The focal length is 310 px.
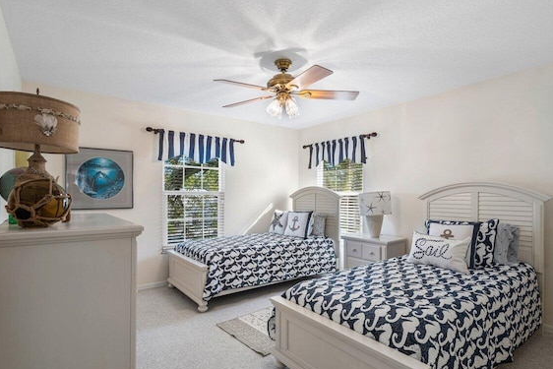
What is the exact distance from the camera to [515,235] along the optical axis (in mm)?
2885

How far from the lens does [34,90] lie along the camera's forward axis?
10.9ft

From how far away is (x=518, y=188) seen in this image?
9.53ft

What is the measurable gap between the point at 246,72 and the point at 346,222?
2796mm

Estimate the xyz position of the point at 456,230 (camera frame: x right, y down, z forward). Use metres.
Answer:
(1.70, 0.44, 2.91)

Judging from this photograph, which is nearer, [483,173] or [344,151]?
[483,173]

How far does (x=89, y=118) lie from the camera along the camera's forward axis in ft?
12.0

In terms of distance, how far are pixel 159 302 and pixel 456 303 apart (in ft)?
9.95

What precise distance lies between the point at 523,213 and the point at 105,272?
3448mm

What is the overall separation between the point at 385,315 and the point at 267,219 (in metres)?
3.61

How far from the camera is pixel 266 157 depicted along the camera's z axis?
520 cm

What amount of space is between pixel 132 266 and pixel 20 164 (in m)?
2.02

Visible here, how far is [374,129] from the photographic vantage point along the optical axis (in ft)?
14.4

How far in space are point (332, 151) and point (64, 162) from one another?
3618 millimetres

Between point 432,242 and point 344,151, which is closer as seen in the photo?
point 432,242

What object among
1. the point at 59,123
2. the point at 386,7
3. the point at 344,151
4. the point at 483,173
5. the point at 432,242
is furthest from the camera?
the point at 344,151

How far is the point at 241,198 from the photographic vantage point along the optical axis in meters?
4.90

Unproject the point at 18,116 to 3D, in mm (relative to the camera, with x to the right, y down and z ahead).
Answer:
(-1049, -275, 1233)

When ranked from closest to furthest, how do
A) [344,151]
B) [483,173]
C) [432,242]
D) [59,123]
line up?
1. [59,123]
2. [432,242]
3. [483,173]
4. [344,151]

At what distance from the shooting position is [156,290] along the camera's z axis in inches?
155

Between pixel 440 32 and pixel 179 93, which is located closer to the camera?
pixel 440 32

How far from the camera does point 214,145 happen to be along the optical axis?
179 inches

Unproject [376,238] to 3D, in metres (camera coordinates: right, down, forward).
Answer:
(1.27, 0.69, 3.90)
